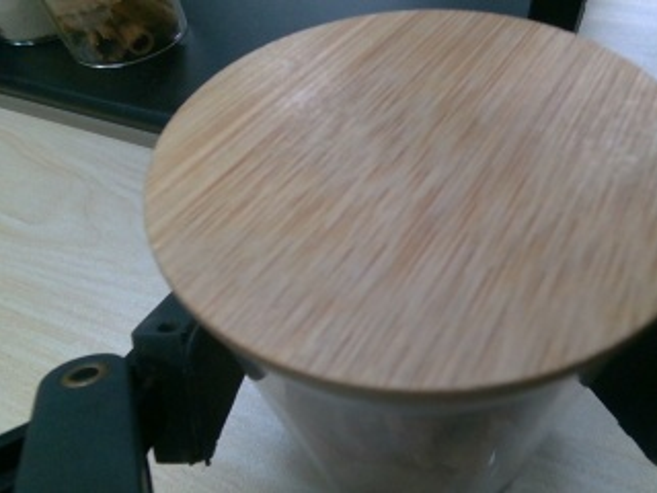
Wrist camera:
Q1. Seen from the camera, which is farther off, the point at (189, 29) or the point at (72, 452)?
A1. the point at (189, 29)

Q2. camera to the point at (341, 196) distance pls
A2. about 5.2cm

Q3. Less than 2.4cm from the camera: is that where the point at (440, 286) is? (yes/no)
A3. no

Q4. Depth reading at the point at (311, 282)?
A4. about 4.5cm

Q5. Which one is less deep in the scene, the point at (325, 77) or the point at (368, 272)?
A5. the point at (368, 272)

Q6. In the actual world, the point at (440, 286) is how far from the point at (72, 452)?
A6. about 4.4cm

